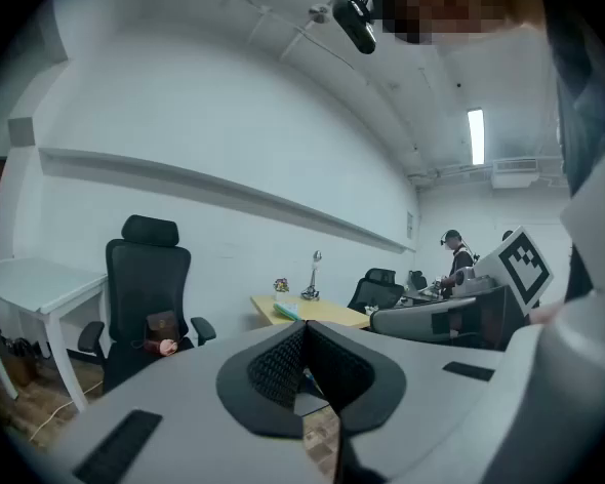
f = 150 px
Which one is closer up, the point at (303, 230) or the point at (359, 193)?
the point at (303, 230)
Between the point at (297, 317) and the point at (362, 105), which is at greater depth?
the point at (362, 105)
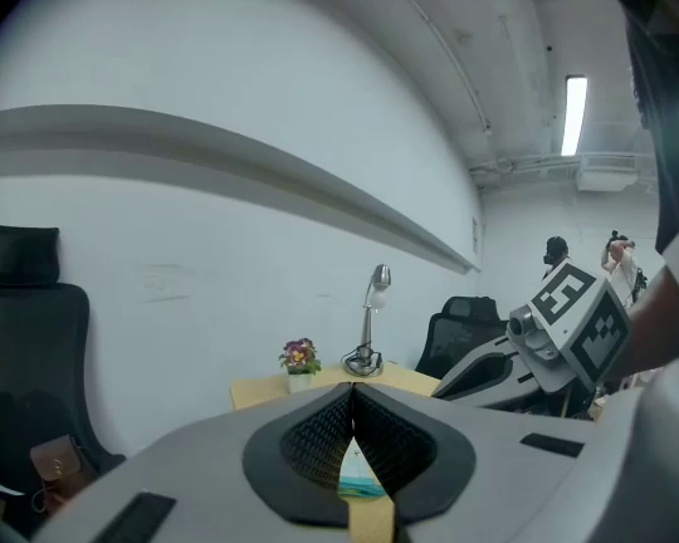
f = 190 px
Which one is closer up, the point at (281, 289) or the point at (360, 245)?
the point at (281, 289)
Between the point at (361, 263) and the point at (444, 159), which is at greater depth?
the point at (444, 159)
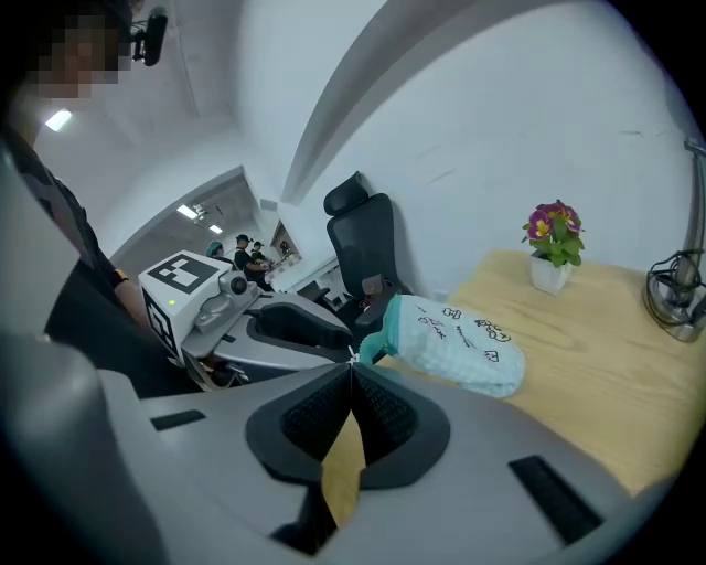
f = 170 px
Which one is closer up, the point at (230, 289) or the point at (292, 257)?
the point at (230, 289)
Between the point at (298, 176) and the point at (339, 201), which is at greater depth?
the point at (298, 176)
